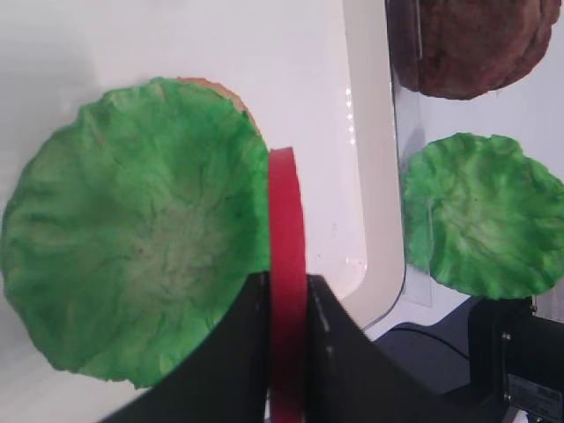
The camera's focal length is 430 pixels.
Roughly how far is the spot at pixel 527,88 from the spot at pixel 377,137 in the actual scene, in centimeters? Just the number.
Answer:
25.6
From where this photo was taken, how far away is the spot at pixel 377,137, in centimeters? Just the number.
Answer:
26.8
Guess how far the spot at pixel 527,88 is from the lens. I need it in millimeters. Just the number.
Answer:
433
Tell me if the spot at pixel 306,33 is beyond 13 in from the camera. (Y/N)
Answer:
N
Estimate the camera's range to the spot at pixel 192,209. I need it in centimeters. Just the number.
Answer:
18.3
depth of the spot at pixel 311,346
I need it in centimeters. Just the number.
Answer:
9.0
